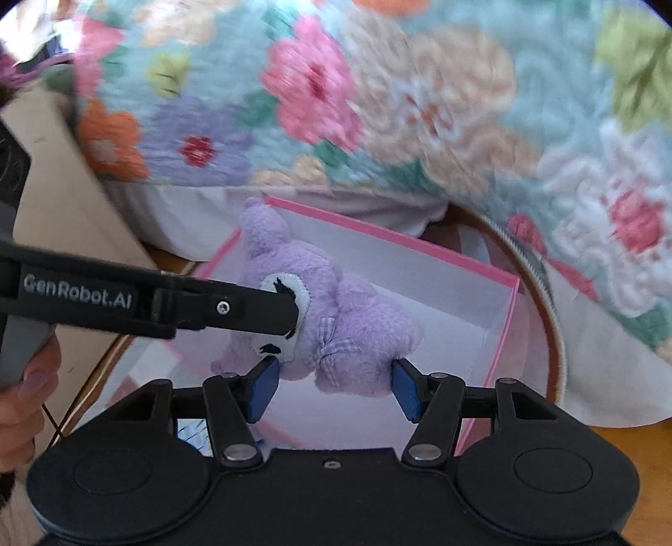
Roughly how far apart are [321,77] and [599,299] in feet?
1.01

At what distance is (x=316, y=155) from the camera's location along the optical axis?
1.084 feet

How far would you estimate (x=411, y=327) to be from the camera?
140 mm

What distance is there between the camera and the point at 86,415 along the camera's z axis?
1.099 feet

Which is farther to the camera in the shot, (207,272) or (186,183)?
(186,183)

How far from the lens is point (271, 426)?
0.31 metres

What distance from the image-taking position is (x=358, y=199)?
1.171ft

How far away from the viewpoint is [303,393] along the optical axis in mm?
328

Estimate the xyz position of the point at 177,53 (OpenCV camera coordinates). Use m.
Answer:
(-0.178, -0.274, 0.248)

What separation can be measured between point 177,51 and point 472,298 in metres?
0.43

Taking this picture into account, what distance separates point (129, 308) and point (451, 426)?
0.280ft

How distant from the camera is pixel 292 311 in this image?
12.5cm

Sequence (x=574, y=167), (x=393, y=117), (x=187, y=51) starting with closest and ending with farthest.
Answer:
(x=574, y=167), (x=393, y=117), (x=187, y=51)

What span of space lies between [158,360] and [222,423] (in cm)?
38.5

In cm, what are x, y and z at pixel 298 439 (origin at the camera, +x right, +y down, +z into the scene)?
(-3.5, 15.6, 29.9)

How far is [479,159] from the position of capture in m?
0.19

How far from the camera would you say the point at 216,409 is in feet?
0.24

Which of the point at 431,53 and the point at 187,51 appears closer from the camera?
the point at 431,53

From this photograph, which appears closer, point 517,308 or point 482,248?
point 517,308

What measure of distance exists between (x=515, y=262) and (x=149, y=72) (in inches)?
17.54

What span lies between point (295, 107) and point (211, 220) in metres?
0.20

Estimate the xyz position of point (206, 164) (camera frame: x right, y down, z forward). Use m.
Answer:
(-0.163, -0.165, 0.358)

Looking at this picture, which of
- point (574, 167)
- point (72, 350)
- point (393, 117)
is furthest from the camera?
point (72, 350)
